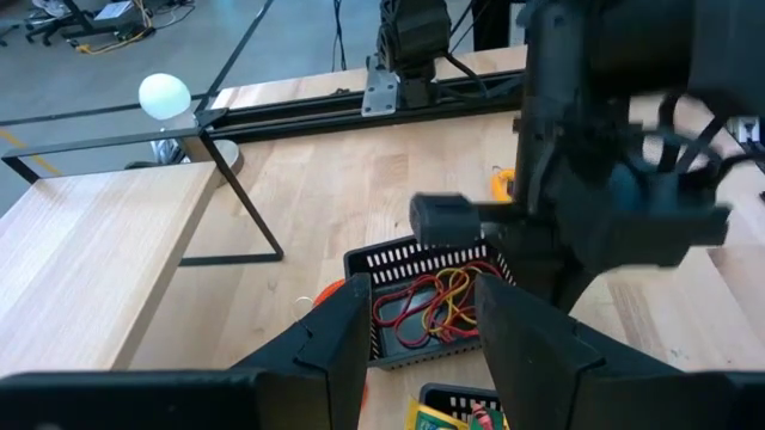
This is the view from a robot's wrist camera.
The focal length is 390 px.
Tell me how to nudge the arm so it's aiming right at the black tray at (430, 300). Right 32 mm, then down 143 mm
How far does the arm still need to advance before the fingertips are even with the black tray at (430, 300)? Approximately 223 mm
